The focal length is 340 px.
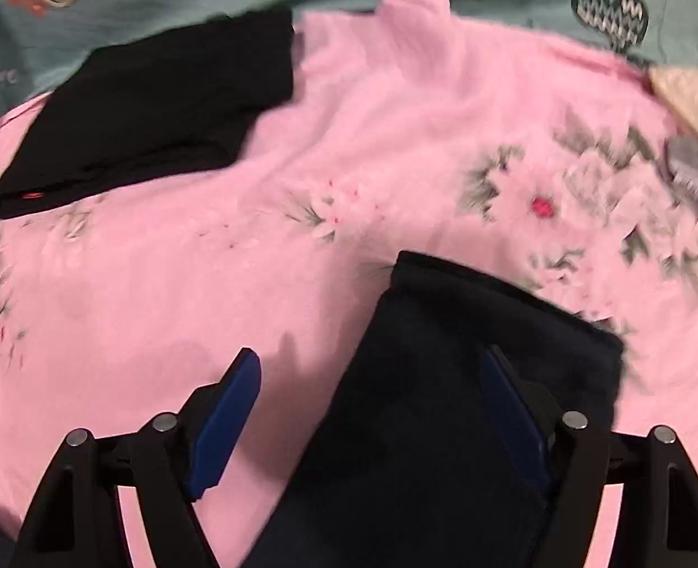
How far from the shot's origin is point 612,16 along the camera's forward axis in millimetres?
253

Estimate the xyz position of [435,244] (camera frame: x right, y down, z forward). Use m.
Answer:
(0.044, -0.020, 0.171)

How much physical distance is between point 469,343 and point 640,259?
145 mm

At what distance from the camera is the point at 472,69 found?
7.49 inches

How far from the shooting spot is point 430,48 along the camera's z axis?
0.201 metres

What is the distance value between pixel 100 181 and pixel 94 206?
1.7cm

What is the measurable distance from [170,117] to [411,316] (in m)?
0.182

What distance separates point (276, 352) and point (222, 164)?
0.113 meters

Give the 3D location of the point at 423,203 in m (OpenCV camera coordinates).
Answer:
(0.040, -0.044, 0.182)

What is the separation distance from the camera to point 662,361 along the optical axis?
132 millimetres

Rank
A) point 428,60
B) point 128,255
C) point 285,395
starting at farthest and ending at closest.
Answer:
point 428,60
point 128,255
point 285,395

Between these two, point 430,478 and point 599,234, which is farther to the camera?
point 599,234

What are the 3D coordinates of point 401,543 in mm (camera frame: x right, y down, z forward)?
(17, 99, 102)

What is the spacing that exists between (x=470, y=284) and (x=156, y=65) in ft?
0.878

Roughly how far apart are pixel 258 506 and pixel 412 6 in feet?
1.124

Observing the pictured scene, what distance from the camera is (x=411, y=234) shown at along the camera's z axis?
0.174 m

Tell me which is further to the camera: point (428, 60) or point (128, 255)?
point (428, 60)

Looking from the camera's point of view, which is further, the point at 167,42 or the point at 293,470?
the point at 167,42

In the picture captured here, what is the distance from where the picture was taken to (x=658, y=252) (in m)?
0.164

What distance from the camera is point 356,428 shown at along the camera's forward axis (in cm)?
12.7

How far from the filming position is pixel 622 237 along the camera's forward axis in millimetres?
170

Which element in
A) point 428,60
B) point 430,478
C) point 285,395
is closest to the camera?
point 430,478

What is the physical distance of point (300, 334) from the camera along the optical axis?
0.152 metres
